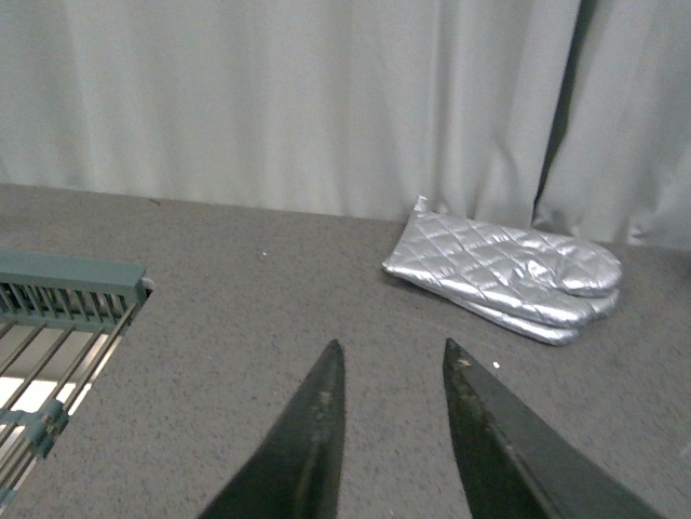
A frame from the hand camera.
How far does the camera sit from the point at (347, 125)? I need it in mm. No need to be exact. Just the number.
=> 558
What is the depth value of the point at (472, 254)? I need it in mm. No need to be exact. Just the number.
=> 510
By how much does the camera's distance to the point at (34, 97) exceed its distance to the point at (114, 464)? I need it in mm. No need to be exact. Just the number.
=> 247
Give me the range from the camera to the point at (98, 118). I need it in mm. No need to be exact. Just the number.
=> 583
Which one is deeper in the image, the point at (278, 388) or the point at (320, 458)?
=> point at (278, 388)
